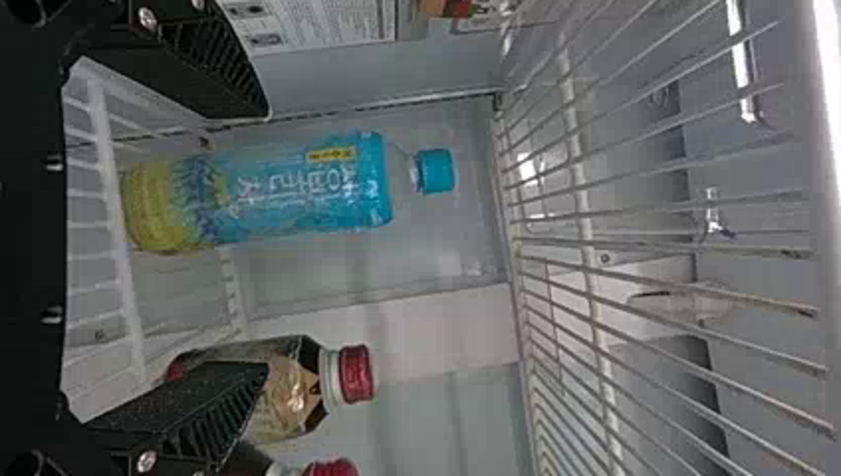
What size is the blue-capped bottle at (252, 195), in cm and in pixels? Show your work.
True size: about 20.2 cm
Edges: (124, 214), (452, 167)
Size in pixels = sqrt((452 - 124)^2 + (214 - 167)^2) = 331 px
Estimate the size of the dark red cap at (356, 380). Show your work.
True size: about 3.4 cm
Edges: (351, 348), (360, 401)
Size in pixels = sqrt((360 - 351)^2 + (401 - 348)^2) = 54 px
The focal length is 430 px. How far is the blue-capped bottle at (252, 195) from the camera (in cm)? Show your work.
Distance = focal length * true size / size in pixels = 430 * 20.2 / 331 = 26.2 cm
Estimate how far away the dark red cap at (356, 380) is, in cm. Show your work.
Distance = focal length * true size / size in pixels = 430 * 3.4 / 54 = 27.1 cm
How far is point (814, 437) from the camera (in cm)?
34.9
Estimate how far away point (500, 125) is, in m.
0.417
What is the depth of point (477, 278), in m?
0.450
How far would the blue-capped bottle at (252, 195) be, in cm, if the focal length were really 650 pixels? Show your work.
Distance = focal length * true size / size in pixels = 650 * 20.2 / 331 = 39.7 cm
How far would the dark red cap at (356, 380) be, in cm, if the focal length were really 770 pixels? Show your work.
Distance = focal length * true size / size in pixels = 770 * 3.4 / 54 = 48.5 cm
